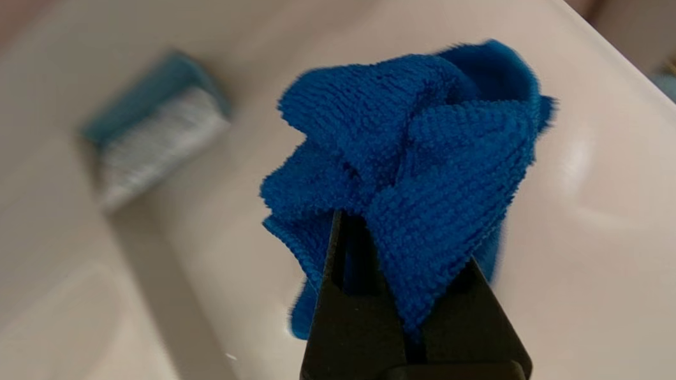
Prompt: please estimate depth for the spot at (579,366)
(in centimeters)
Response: about 25.5 centimeters

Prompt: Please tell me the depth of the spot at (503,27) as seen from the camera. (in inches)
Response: about 12.1 inches

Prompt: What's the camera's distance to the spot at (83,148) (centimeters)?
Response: about 36.4 centimeters

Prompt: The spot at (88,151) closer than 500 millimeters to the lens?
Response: yes

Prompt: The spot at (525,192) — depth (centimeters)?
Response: about 28.1 centimeters

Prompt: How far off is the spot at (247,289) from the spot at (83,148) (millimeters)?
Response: about 190 millimeters

